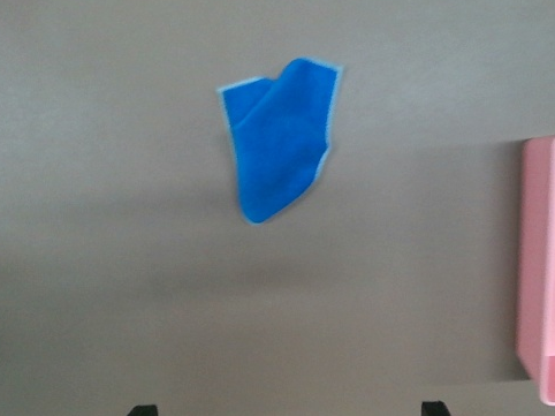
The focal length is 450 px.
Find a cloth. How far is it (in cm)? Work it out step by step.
Position in the image: (281, 137)
Edges: (232, 149), (330, 132)
Size in the image = √((330 - 232)² + (149 - 132)²) = 99 px
Real size ≈ 12.6 cm
Distance = focal length · real size / size in the image = 450 · 12.6 / 99 = 57.3 cm
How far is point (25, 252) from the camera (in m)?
0.622
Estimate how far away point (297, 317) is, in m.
0.628
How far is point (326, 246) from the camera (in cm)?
60.1
